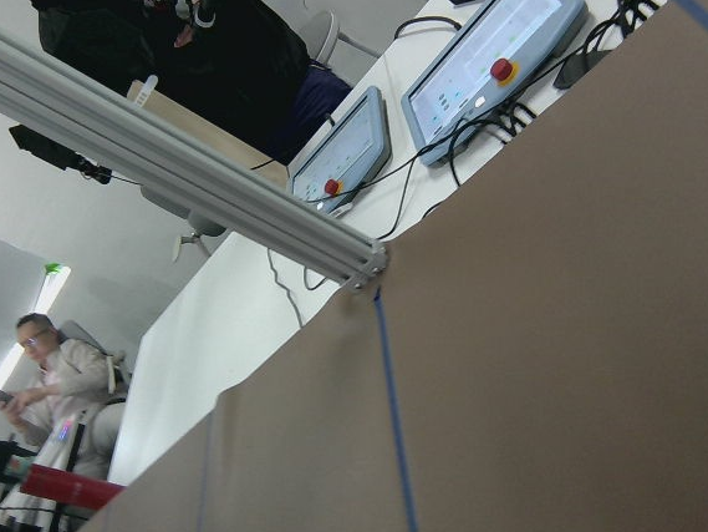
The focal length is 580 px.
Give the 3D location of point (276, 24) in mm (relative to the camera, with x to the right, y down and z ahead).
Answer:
(-208, -652, 1539)

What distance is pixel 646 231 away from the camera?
1.364ft

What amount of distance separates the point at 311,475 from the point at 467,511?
223 millimetres

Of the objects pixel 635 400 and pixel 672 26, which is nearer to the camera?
pixel 635 400

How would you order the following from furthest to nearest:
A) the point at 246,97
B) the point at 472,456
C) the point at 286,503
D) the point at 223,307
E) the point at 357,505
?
the point at 246,97
the point at 223,307
the point at 286,503
the point at 357,505
the point at 472,456

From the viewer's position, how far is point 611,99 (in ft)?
1.63

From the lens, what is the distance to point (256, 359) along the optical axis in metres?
1.10

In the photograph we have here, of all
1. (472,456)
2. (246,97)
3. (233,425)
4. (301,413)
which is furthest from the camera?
(246,97)

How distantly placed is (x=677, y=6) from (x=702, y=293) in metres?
0.27

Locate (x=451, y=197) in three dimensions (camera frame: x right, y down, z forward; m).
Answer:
(0.105, -0.074, 0.623)

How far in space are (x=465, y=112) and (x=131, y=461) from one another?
3.887ft

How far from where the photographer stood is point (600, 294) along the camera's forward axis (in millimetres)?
425

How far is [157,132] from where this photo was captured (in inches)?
20.60

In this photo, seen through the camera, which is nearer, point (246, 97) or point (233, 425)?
point (233, 425)

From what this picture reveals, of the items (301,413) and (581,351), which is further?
(301,413)

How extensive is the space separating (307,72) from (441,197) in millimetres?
923

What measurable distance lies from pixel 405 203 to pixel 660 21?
1.514ft

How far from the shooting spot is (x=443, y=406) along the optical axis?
504mm

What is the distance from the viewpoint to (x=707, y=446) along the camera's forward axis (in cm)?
32.8

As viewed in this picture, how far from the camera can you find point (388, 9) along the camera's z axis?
235.6cm

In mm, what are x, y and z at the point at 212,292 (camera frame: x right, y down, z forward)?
(-363, 67, 1471)

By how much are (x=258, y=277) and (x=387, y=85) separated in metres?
0.49

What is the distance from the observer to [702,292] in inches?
14.40
